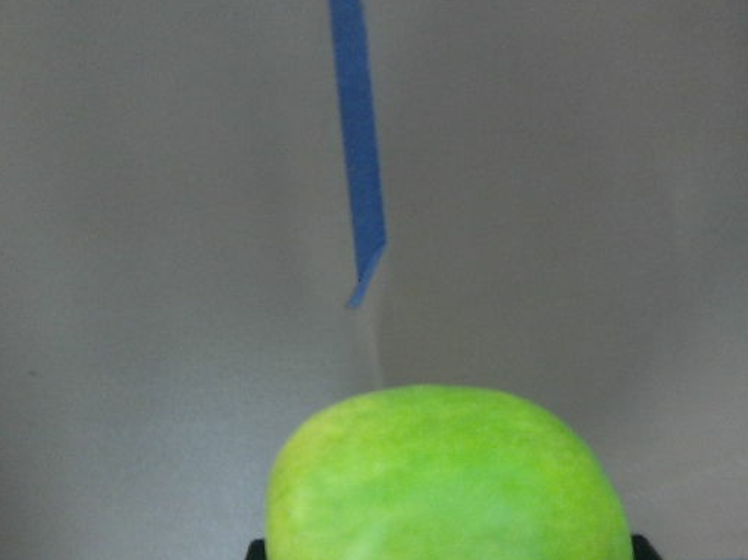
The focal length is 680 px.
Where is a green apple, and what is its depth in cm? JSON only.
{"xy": [451, 541], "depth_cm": 16.0}
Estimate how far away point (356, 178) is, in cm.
23.8
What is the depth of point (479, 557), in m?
0.16
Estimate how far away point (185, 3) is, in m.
0.23
